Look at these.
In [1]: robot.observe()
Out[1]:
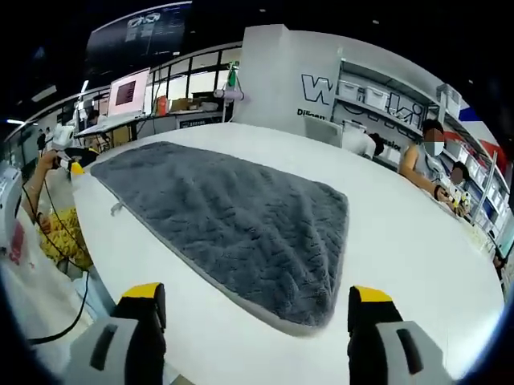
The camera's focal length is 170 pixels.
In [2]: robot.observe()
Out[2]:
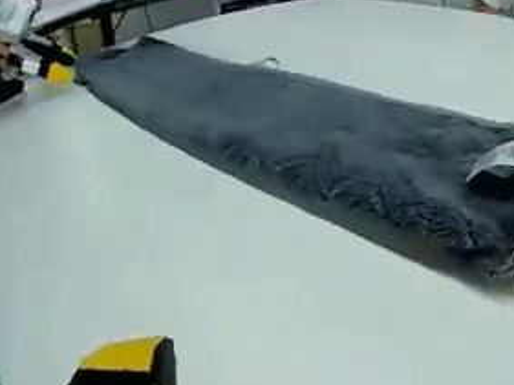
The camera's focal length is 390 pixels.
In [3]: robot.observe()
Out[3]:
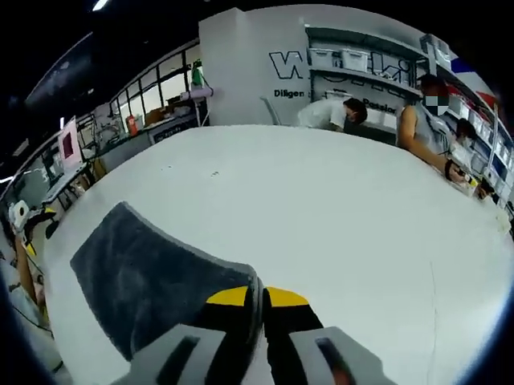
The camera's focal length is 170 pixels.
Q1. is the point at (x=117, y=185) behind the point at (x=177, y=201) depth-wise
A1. Yes.

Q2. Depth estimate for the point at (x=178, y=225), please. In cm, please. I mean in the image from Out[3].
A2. Approx. 27.9 cm.

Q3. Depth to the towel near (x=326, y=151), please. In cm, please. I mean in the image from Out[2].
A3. Approx. 24.1 cm.

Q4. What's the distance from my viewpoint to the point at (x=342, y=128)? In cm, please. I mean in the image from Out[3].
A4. Approx. 113.3 cm.

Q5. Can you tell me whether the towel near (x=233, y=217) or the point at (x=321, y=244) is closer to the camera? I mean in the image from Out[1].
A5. The point at (x=321, y=244).

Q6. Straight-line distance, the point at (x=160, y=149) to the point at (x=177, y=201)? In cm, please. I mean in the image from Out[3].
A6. Approx. 57.5 cm.

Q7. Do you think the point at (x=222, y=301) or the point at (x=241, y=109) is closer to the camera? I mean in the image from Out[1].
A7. The point at (x=222, y=301).

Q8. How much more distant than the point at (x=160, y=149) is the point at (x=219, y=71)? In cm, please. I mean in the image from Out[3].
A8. Approx. 126.8 cm.

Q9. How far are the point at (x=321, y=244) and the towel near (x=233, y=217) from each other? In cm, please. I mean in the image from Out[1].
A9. Approx. 13.1 cm.

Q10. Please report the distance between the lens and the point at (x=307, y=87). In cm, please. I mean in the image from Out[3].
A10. Approx. 186.5 cm.

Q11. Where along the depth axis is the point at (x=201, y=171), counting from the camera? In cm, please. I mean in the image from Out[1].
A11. Approx. 36.2 cm.

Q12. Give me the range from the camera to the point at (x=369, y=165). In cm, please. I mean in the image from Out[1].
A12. Approx. 73.8 cm.

